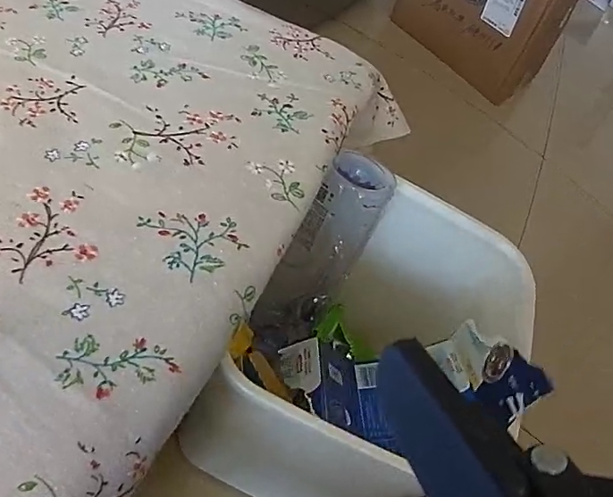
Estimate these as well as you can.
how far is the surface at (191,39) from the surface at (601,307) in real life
~82.5 centimeters
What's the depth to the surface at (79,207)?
~26.5 centimeters
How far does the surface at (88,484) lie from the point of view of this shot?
~19.3 centimeters
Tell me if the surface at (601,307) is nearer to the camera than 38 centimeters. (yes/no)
no
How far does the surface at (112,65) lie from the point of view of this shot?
~34.0 centimeters
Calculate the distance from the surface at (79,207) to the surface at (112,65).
~12.8 centimeters
